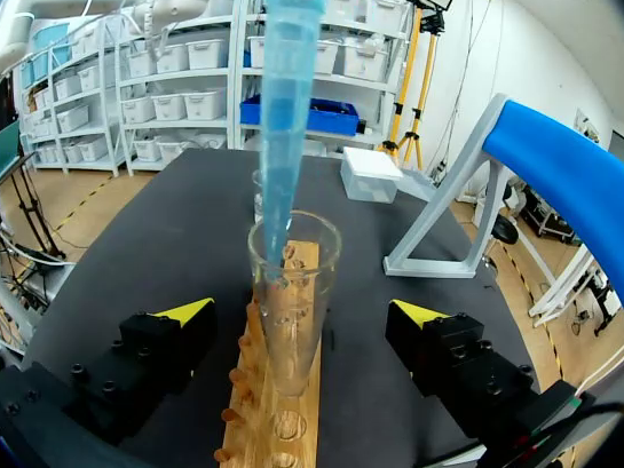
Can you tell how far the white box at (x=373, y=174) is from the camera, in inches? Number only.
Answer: 17.2
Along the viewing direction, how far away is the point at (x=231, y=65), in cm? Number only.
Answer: 132.7
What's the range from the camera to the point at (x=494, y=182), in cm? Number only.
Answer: 23.7
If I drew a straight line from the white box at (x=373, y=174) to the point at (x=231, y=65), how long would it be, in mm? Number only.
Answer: 1541
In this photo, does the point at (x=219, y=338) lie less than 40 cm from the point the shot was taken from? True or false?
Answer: True
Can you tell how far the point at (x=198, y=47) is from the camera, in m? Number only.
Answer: 1.225
